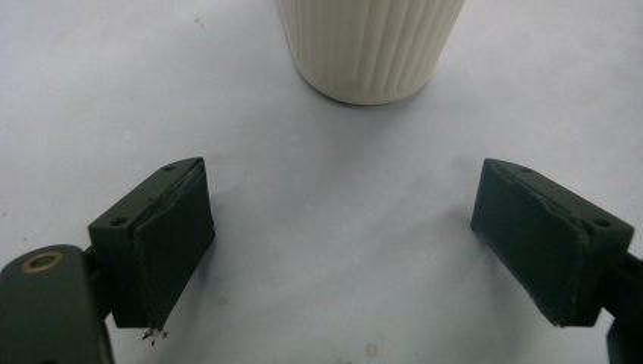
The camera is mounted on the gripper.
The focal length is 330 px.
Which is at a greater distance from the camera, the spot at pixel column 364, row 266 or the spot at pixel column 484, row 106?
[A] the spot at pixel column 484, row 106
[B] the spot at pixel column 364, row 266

[A]

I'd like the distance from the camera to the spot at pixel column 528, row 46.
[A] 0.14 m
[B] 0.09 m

[A]

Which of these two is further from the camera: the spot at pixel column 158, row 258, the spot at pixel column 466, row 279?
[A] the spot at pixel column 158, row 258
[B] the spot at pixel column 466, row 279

[B]

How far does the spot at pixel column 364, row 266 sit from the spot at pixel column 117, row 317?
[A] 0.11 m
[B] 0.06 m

[B]

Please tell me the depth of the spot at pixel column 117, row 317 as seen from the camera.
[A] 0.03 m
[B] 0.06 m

[B]

